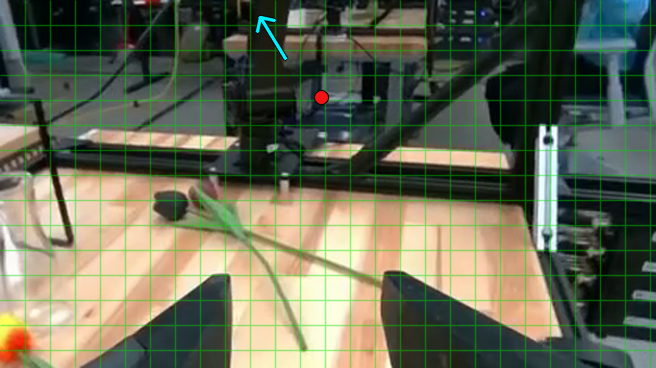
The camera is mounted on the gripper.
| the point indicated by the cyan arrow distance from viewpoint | 597 millimetres |
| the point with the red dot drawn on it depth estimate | 3119 millimetres |
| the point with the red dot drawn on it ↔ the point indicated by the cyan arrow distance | 2544 millimetres |
